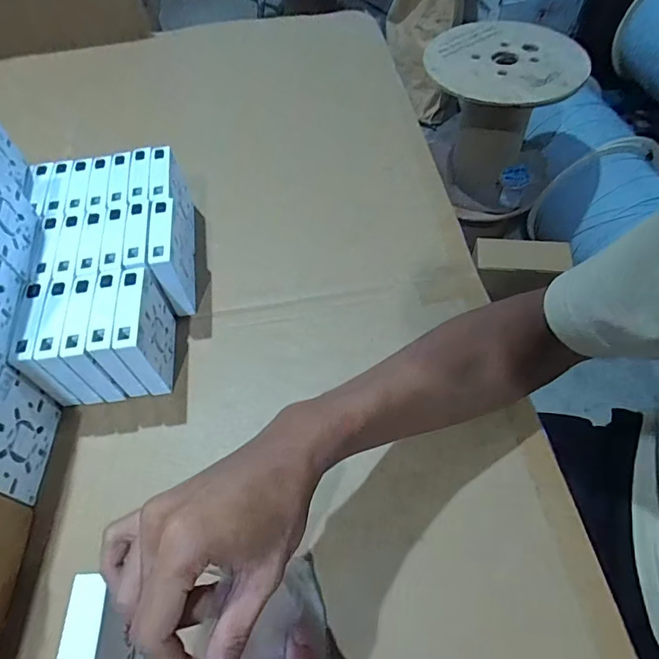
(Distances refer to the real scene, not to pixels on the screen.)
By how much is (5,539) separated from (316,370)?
0.922 feet

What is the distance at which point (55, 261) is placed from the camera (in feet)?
1.438

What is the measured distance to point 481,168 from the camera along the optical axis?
117.3 cm

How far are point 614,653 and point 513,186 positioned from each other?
3.224 ft

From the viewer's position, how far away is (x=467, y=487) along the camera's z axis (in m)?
0.386

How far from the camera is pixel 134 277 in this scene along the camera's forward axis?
0.420 meters

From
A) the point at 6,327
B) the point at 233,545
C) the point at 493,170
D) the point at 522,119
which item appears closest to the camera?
the point at 233,545

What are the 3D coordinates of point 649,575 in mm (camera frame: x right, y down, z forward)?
(260, 200, 385)

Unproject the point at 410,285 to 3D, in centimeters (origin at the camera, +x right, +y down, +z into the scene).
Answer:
(8.5, -4.7, 50.1)

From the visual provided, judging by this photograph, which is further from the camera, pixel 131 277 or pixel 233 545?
pixel 131 277

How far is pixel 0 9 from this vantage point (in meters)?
0.949

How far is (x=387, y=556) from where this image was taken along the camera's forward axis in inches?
14.17

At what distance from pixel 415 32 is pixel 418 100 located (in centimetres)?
21.2

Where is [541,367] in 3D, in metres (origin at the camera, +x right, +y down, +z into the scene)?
(0.169, 0.030, 0.379)

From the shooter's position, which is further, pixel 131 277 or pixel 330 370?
pixel 330 370

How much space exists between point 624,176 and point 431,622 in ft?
3.934

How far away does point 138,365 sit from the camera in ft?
1.333

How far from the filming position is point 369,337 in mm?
477

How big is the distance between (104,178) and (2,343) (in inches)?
8.17

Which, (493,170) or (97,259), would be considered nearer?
(97,259)

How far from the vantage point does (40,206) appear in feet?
1.577

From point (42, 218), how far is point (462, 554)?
490 millimetres

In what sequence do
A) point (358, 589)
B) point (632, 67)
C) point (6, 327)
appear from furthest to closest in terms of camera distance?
point (632, 67) → point (6, 327) → point (358, 589)
